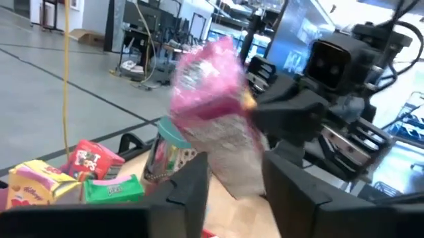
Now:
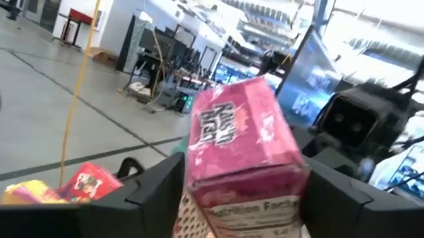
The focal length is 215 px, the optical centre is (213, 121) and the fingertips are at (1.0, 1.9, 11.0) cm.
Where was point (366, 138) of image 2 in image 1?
[341, 78]
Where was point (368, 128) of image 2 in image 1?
[342, 69]
